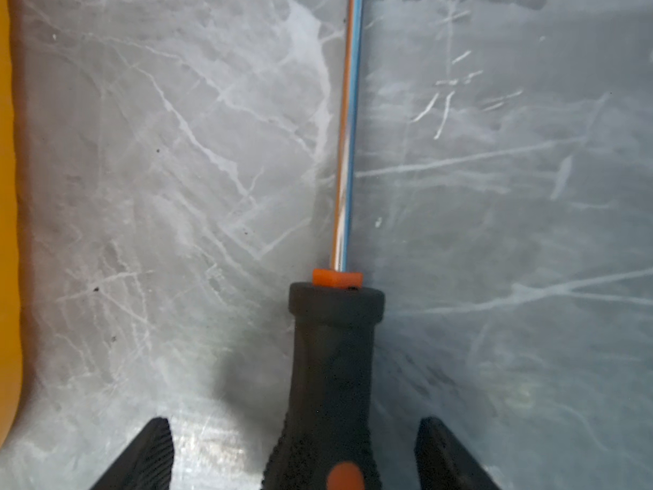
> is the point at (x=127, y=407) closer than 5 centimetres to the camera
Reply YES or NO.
NO
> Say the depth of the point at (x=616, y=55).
9.8 centimetres
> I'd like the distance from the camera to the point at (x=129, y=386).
11.5 centimetres
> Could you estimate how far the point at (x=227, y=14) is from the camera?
11.1 centimetres
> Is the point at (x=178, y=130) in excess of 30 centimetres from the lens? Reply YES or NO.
NO
